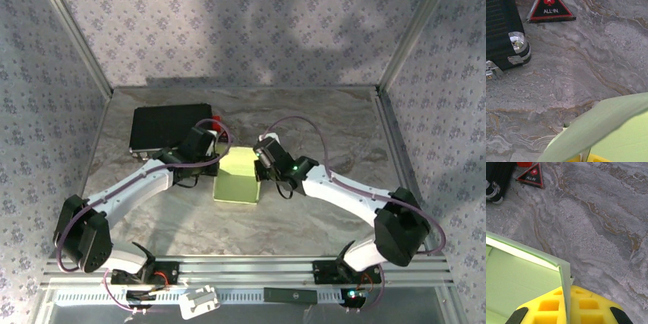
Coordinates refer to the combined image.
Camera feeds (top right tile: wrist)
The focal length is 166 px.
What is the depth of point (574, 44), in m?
0.24
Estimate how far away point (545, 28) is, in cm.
23.4
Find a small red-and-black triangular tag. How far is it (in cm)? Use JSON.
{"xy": [551, 10], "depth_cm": 23.1}
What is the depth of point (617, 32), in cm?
24.9
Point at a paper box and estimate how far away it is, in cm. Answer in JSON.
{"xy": [636, 143], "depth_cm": 21.1}
